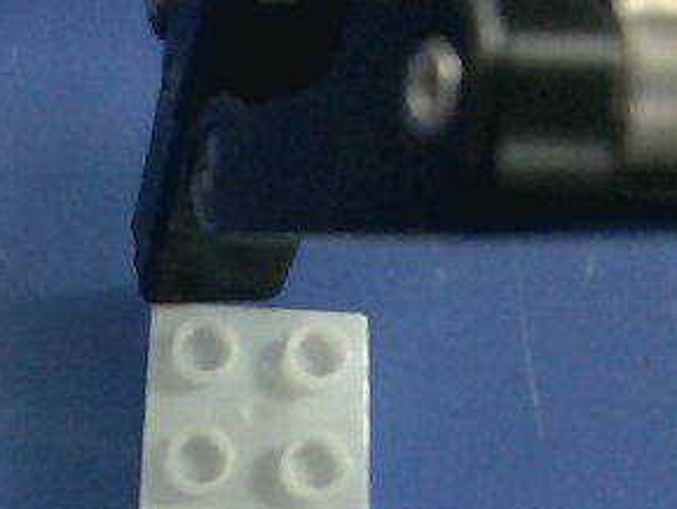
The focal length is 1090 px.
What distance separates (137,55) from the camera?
196 mm

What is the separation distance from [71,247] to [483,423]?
7.4 cm

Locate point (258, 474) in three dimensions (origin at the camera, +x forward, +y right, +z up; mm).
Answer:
(148, -11, -30)

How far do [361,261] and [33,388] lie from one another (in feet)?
0.193

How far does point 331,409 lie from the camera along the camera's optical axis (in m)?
0.154

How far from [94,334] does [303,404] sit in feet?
0.136

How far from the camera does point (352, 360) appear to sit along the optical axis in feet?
0.516

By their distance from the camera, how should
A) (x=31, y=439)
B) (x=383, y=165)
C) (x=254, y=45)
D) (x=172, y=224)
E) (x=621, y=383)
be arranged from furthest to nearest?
(x=621, y=383)
(x=31, y=439)
(x=172, y=224)
(x=254, y=45)
(x=383, y=165)

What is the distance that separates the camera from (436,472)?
17.4 centimetres

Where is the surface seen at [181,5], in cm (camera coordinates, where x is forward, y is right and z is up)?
(11.3, -1.6, 2.5)

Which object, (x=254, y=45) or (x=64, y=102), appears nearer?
(x=254, y=45)

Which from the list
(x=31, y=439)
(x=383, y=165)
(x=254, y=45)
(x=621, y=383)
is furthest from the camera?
(x=621, y=383)

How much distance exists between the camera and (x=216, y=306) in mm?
158

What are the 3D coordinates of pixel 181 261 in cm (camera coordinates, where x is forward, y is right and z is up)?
(14.8, -2.1, -0.1)

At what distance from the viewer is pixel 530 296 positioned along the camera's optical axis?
189mm

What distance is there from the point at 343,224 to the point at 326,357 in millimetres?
79

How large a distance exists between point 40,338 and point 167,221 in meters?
0.046

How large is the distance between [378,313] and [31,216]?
0.198ft

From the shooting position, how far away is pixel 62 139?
0.187m

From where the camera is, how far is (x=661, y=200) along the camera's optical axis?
6.4cm

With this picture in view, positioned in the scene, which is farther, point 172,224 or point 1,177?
point 1,177

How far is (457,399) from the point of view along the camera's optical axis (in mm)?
180

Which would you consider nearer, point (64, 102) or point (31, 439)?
point (31, 439)
